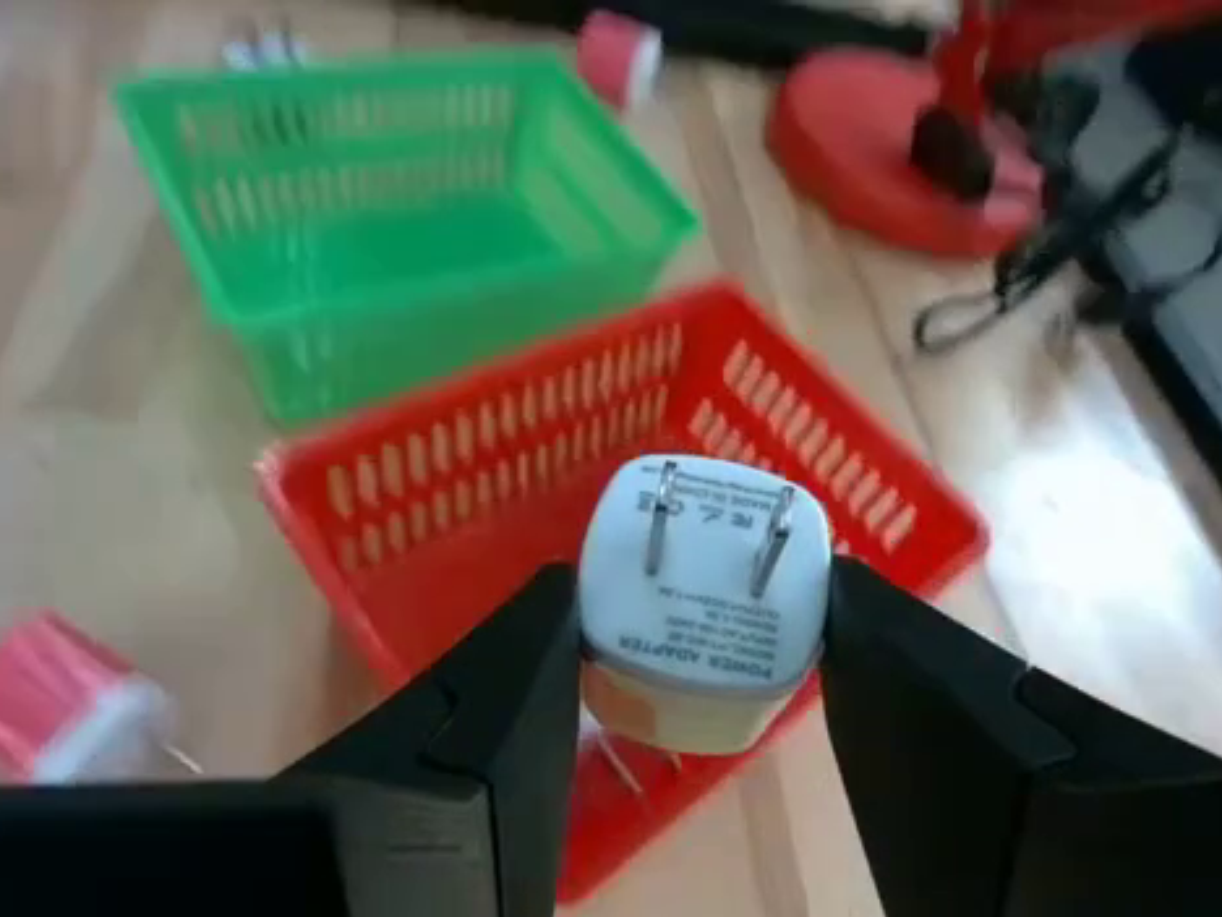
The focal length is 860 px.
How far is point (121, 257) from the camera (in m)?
0.280
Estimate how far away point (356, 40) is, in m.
0.394
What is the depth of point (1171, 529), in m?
0.339
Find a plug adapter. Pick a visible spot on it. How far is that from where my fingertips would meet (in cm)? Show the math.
Where the fingertips would meet: at (722, 614), depth ≈ 10.9 cm
Plug adapter: at (693, 607), depth ≈ 10.0 cm
Forward = object depth - fingertip depth = 10.0 - 10.9 = -0.9 cm
Right of the fingertips ≈ -0.4 cm
Down from the fingertips ≈ -0.2 cm
Total distance = √(forward² + right² + down²) = √((-0.9)² + (-0.4)² + (-0.2)²) = 1.0 cm
